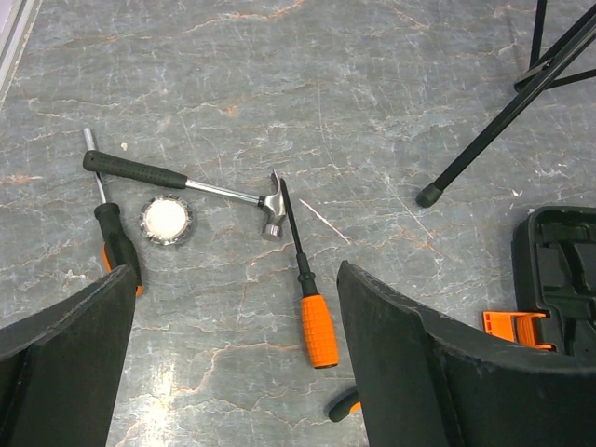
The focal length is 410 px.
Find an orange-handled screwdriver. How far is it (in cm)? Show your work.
Position in the image: (317, 321)
Endpoints: (284, 180), (327, 367)
Size in pixels = √((327 - 284)² + (367 - 180)²) = 192 px
Actual size ≈ 18.3 cm
Distance from the camera = focal length × actual size / size in pixels = 410 × 18.3 / 192 = 39.1 cm
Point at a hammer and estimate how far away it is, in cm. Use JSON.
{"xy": [101, 162], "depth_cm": 40.7}
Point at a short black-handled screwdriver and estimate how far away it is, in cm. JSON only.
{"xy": [119, 255], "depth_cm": 36.8}
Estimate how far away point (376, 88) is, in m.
0.48
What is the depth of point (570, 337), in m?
0.37
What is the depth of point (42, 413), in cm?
7.8
